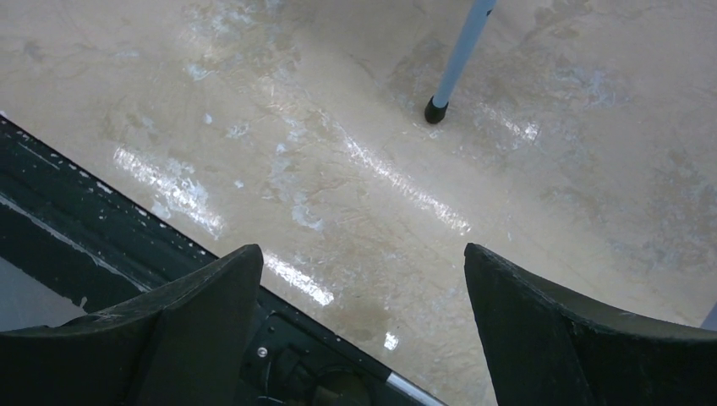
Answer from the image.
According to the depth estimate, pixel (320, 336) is 35.9 centimeters from the camera.
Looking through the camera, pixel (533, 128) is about 35.9 centimeters away.
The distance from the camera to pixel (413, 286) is 36.1 centimeters.
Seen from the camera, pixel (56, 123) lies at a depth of 35.7 centimeters.
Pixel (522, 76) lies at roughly 35.8 centimeters from the camera.
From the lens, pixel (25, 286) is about 35.2 centimeters away.
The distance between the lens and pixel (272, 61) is 35.7 centimeters.
